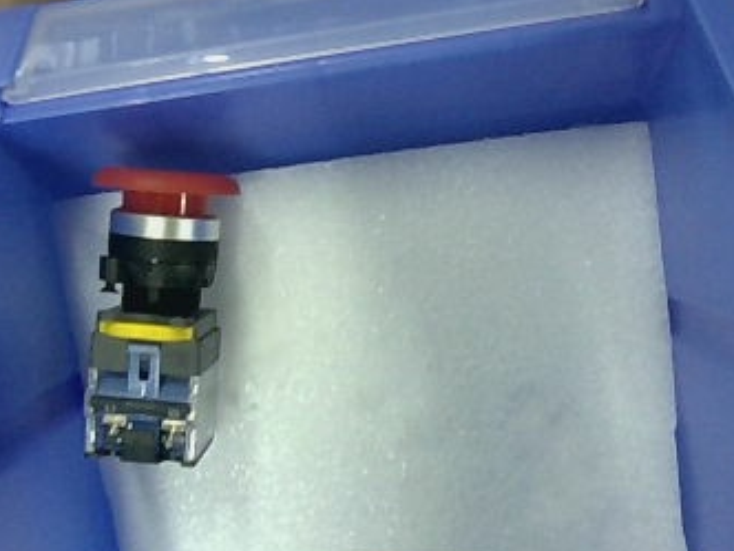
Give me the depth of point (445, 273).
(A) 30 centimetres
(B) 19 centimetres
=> A
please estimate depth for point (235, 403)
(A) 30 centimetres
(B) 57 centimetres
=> A
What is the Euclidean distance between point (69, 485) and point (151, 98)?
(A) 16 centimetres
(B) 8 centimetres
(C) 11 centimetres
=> C
